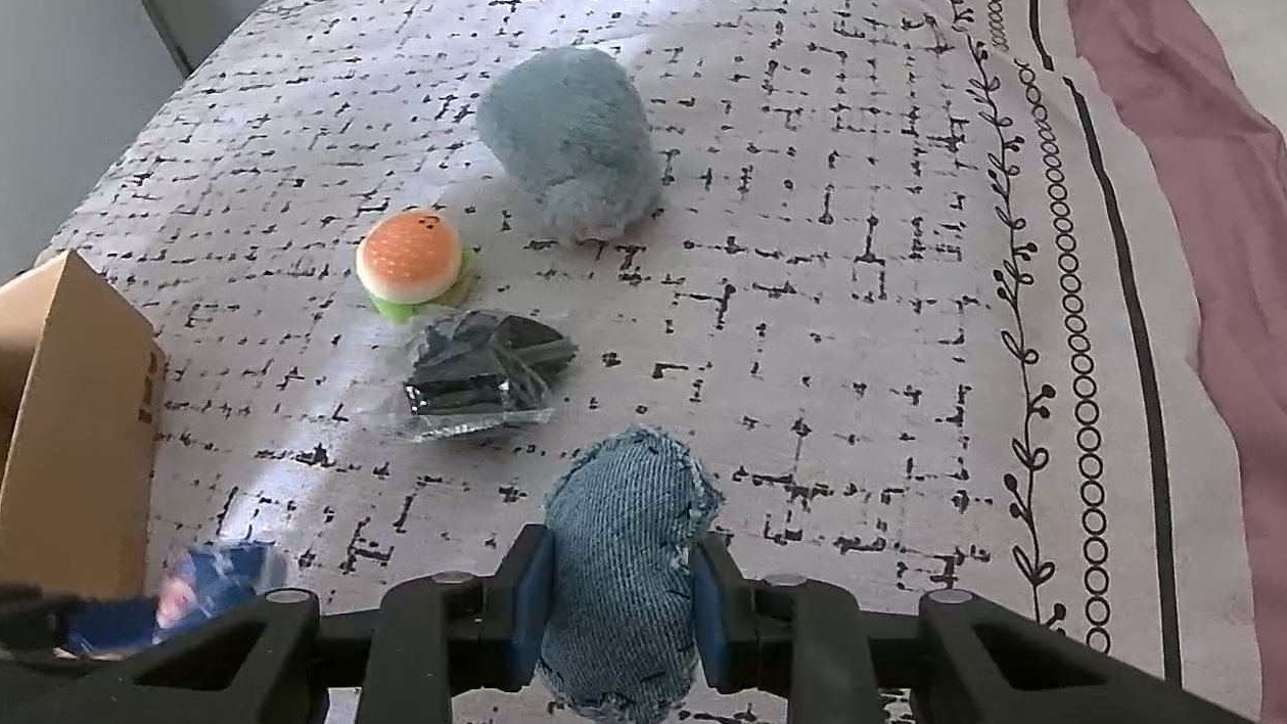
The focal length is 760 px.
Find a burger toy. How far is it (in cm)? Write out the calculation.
Pixel: (408, 264)
Edge pixels: (363, 286), (457, 233)
Size in the image = √((457 − 363)² + (286 − 233)²) = 108 px
Actual size ≈ 4.9 cm
Depth = focal length × actual size / size in the image = 760 × 4.9 / 108 = 34.5 cm
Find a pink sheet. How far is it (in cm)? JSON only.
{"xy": [1212, 260], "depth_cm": 26.8}
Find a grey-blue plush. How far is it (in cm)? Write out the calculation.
Pixel: (577, 146)
Edge pixels: (513, 182), (644, 107)
Size in the image = √((644 − 513)² + (182 − 107)²) = 151 px
Actual size ≈ 6.5 cm
Depth = focal length × actual size / size in the image = 760 × 6.5 / 151 = 32.7 cm
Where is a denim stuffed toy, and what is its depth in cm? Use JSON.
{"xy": [631, 506], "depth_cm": 13.3}
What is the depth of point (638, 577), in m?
0.126
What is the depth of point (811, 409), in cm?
27.8
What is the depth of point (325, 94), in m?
0.539
